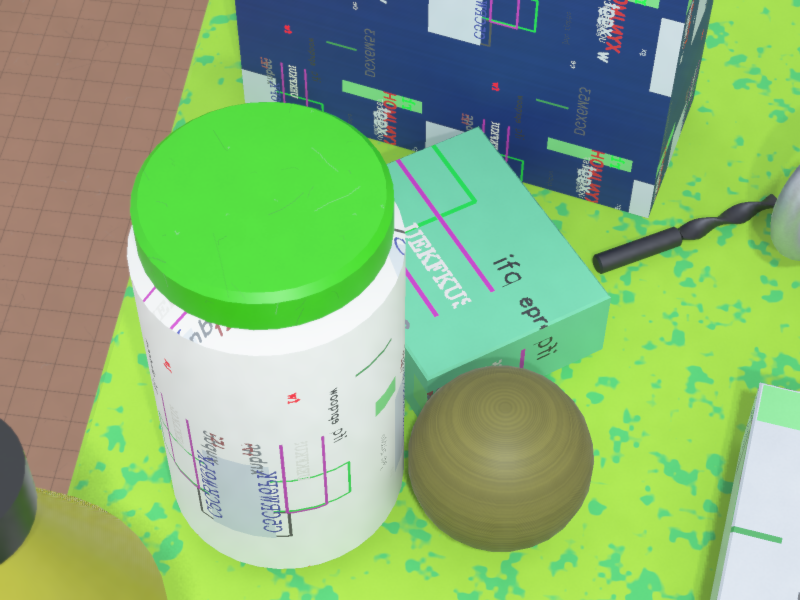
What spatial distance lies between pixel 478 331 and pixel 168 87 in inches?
48.21

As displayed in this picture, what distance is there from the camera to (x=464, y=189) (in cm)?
58.5

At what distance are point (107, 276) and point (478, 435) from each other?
3.688 ft

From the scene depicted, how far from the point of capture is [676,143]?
637 mm

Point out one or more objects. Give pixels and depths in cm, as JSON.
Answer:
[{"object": "box", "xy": [486, 271], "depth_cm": 56.4}, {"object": "jar", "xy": [274, 328], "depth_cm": 43.1}]

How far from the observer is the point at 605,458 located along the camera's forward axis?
557mm

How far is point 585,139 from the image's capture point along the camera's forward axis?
1.959 feet

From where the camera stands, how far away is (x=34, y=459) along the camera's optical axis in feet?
4.80

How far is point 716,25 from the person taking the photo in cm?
67.7

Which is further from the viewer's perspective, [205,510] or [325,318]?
[205,510]

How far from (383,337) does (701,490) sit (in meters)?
0.15

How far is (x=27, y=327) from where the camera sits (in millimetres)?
1547

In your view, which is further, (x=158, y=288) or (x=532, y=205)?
(x=532, y=205)

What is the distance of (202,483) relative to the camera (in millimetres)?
499

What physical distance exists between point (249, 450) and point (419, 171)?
15.4 cm

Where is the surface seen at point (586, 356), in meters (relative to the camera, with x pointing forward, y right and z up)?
(0.581, 0.063, -0.019)

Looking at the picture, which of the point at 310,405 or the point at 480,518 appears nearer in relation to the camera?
the point at 310,405

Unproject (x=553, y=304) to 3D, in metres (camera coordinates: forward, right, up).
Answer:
(0.556, 0.050, -0.001)
